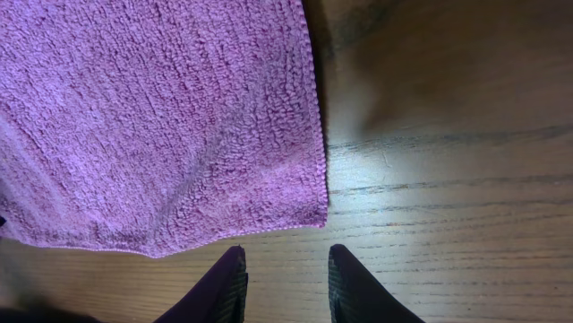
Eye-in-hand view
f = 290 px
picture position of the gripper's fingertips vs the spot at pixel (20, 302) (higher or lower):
higher
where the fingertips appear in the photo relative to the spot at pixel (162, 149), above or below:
below
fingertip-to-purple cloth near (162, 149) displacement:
left by 2.4 inches / up by 0.6 inches / forward by 2.5 inches
